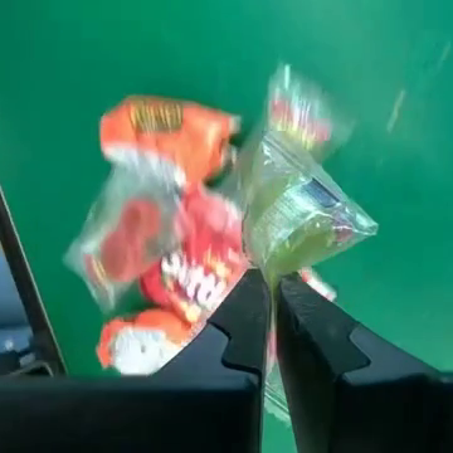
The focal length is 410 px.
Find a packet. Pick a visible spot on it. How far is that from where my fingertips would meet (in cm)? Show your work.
Where the fingertips would meet: pixel (279, 294), depth ≈ 10.9 cm
Packet: pixel (170, 132), depth ≈ 18.4 cm
Ahead = object depth - fingertip depth = 18.4 - 10.9 = 7.5 cm
Right of the fingertips ≈ -4.2 cm
Down from the fingertips ≈ -6.0 cm
Straight-line distance = √(ahead² + right² + down²) = √(7.5² + (-4.2)² + (-6.0)²) = 10.5 cm
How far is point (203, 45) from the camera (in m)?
0.19
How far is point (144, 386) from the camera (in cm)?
3.6
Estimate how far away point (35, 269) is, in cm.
27.4
